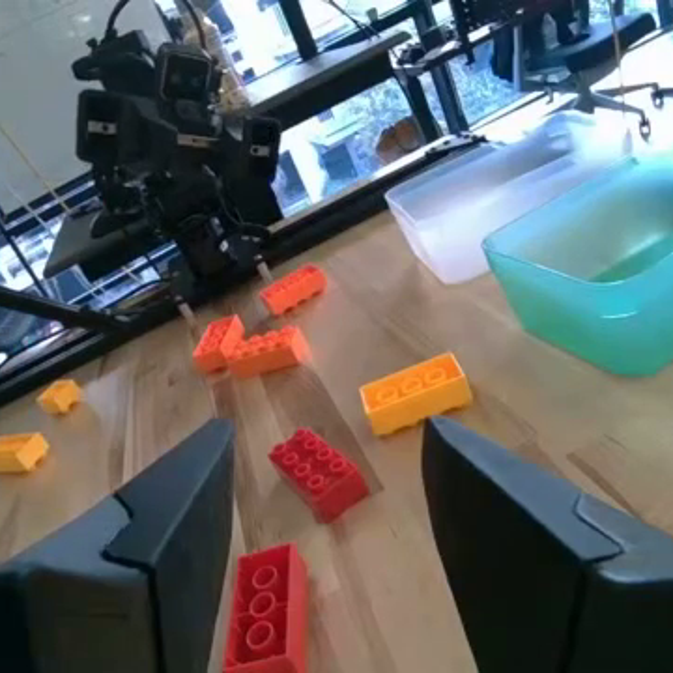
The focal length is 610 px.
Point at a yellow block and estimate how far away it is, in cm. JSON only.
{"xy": [15, 451], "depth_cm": 55.4}
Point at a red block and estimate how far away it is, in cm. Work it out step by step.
Pixel: (318, 470)
Endpoints: (297, 491), (341, 453)
Size in the image = sqrt((341 - 297)**2 + (491 - 453)**2) = 58 px
True size ~ 3.4 cm
Depth = focal length * true size / size in the image = 610 * 3.4 / 58 = 35.8 cm
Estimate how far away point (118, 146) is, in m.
0.57
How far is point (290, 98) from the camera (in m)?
1.08
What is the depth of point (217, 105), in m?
0.59
